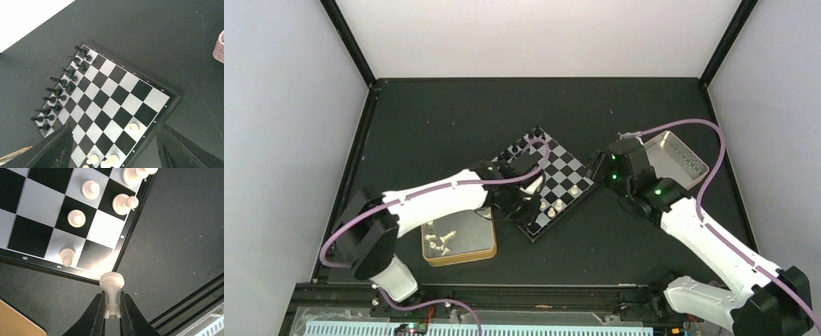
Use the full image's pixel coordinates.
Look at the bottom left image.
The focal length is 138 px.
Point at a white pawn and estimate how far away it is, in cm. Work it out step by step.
Pixel: (111, 285)
Edges: (112, 272), (112, 318)
Span in pixels = 318 - 272 = 46 px
Actual span ≈ 3.1 cm
Depth = focal length * actual span / span in pixels = 138 * 3.1 / 46 = 9.3 cm
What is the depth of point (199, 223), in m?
0.20
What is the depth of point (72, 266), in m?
0.14
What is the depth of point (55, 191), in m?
0.12
